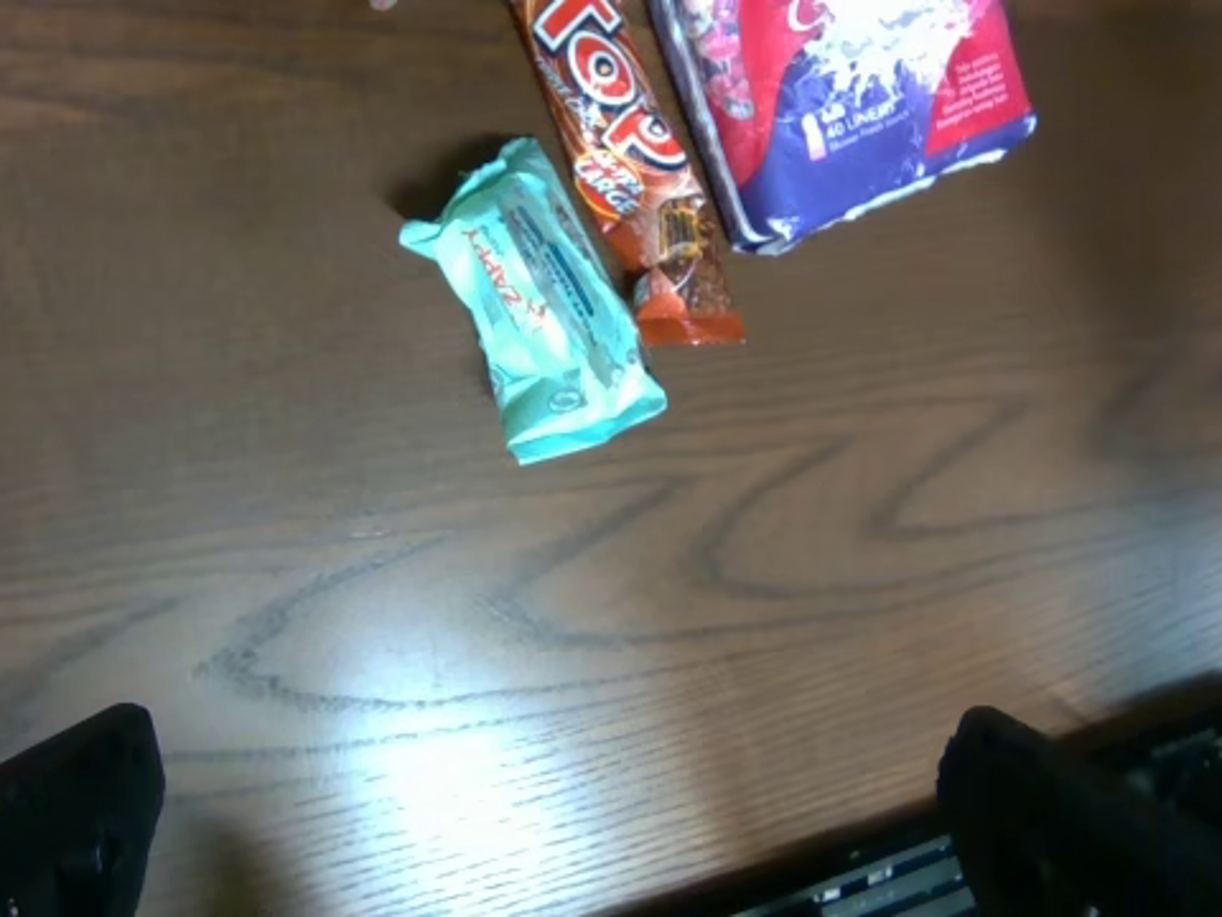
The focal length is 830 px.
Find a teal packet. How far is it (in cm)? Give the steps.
Pixel: (507, 245)
Edge pixels: (464, 181), (602, 442)
Apparent size = √((602 - 464)² + (442 - 181)²) = 295 px
Real size ≈ 11.2 cm
Distance from the camera = focal length · real size / apparent size = 830 · 11.2 / 295 = 31.5 cm
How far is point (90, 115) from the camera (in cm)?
30.1
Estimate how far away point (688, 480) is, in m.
0.379
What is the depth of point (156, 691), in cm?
32.9
